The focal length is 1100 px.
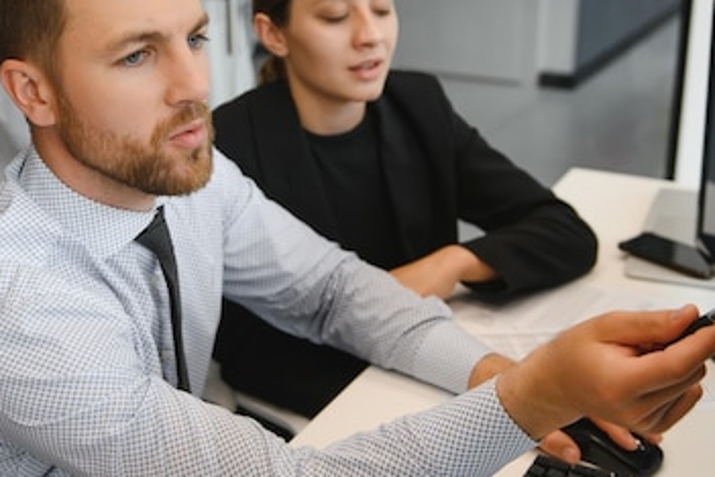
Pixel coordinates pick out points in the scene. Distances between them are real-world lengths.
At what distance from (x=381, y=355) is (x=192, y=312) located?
244mm

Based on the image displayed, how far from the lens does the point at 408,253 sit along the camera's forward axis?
1806 mm

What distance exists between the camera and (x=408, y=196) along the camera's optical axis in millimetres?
1801

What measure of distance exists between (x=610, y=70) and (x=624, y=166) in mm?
397

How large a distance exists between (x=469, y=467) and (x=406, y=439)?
0.06 metres

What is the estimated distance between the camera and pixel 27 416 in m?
0.94

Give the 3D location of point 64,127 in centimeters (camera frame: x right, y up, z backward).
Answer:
(-28, 11, -106)

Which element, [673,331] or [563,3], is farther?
[563,3]

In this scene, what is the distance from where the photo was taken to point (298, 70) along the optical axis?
1.74m

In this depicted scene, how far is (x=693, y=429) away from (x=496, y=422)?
41 cm

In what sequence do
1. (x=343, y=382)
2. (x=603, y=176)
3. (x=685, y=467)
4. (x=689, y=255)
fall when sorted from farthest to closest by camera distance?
(x=603, y=176) → (x=689, y=255) → (x=343, y=382) → (x=685, y=467)

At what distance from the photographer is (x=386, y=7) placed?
5.75 ft

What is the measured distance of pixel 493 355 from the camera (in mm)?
1293

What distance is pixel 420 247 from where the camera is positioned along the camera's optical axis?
72.2 inches

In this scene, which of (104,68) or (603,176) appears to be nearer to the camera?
(104,68)

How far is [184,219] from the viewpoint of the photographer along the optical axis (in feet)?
4.15

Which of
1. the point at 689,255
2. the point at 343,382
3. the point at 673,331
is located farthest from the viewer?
the point at 689,255

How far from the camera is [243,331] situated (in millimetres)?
1488

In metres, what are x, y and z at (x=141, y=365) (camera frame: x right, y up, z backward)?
(-0.21, -0.12, -1.05)

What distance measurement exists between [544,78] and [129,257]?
115 inches

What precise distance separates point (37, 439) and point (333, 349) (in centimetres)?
59

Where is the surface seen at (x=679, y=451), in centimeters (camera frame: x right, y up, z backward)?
(34, -23, -119)

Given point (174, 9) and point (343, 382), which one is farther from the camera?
point (343, 382)
